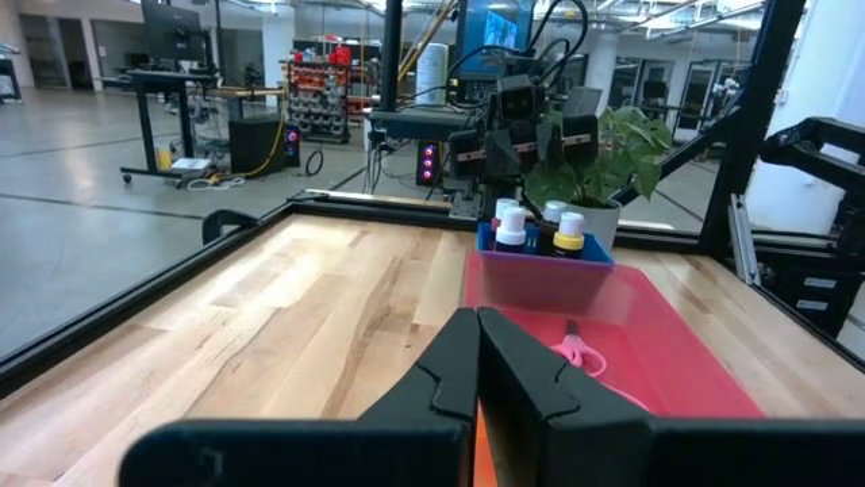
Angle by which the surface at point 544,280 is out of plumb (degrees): 4
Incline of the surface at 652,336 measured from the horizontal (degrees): 90
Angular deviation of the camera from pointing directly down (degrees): 69
